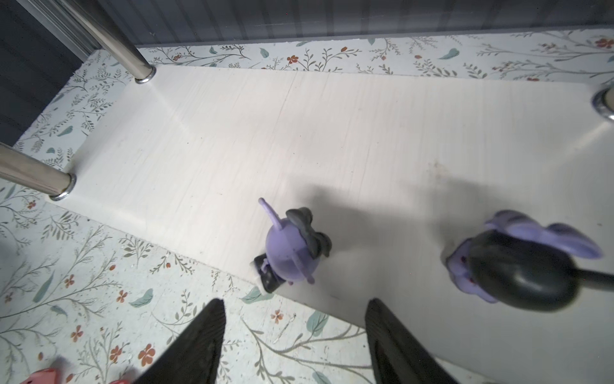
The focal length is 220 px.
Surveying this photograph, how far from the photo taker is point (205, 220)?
0.586 feet

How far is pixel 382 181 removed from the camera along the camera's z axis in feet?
0.526

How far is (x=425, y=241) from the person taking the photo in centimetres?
13.8

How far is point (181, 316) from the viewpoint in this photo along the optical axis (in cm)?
21.5

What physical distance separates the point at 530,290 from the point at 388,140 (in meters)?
0.116

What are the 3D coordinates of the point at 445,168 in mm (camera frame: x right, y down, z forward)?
(108, -13, 155)

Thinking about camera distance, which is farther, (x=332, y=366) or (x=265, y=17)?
(x=265, y=17)

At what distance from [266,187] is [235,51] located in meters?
0.313

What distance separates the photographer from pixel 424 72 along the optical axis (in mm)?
277

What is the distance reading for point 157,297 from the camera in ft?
0.748

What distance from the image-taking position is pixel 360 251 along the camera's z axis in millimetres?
144

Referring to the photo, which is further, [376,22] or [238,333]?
[376,22]

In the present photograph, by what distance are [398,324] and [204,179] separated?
0.178 m

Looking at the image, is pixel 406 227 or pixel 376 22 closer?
pixel 406 227

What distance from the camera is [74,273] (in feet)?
0.857

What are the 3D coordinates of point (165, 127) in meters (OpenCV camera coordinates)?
(-0.143, -0.061, 0.237)

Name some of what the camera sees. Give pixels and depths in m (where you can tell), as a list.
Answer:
- shelf (299,133): 0.195 m
- black bow (318,243)
